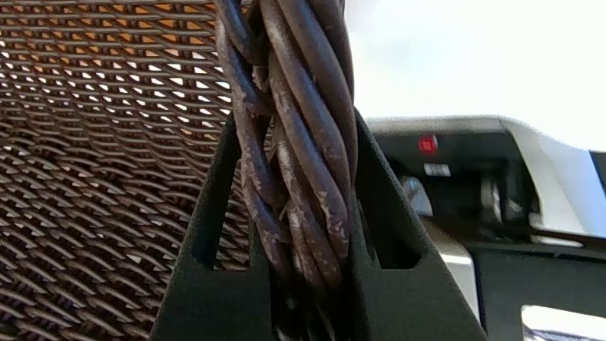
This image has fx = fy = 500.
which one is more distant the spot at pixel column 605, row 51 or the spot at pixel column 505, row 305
The spot at pixel column 505, row 305.
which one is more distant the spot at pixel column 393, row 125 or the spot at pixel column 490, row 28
The spot at pixel column 393, row 125.
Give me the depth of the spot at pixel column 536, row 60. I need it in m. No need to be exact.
0.34 m.
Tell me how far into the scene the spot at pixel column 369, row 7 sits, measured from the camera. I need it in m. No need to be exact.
0.38 m.
